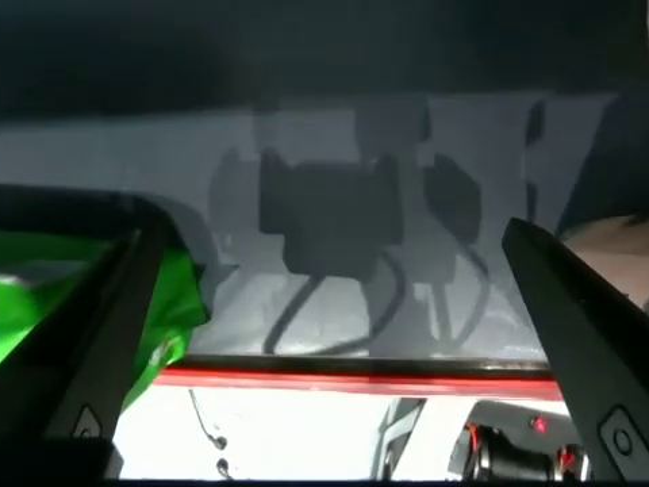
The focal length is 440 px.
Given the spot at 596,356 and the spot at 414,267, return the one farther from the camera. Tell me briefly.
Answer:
That's the spot at 414,267.
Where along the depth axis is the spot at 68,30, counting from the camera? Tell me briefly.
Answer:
24.4cm.
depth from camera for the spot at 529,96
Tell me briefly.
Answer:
Roughly 22.4cm.
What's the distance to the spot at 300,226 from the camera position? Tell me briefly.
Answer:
23.2cm, roughly.
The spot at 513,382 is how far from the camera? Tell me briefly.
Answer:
About 22.1cm.
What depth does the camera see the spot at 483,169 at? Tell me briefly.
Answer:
22.6cm, roughly.
